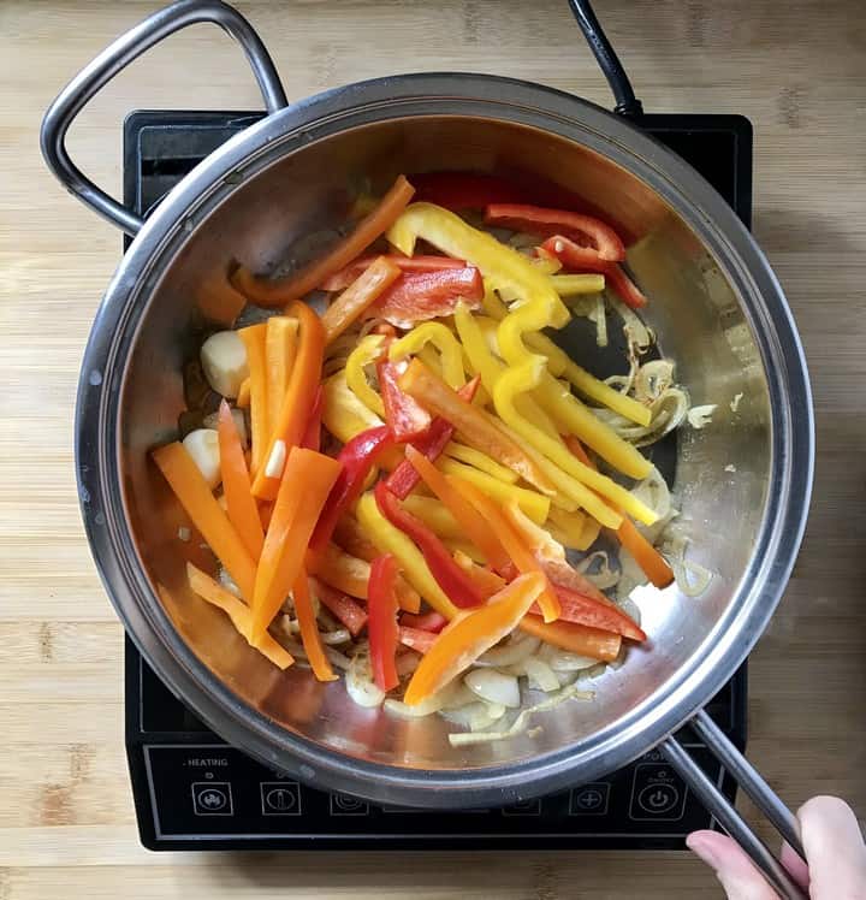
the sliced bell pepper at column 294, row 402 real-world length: 8 centimetres
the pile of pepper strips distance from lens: 64 centimetres
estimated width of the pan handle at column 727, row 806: 2 centimetres
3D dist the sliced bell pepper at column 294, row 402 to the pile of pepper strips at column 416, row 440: 5 centimetres
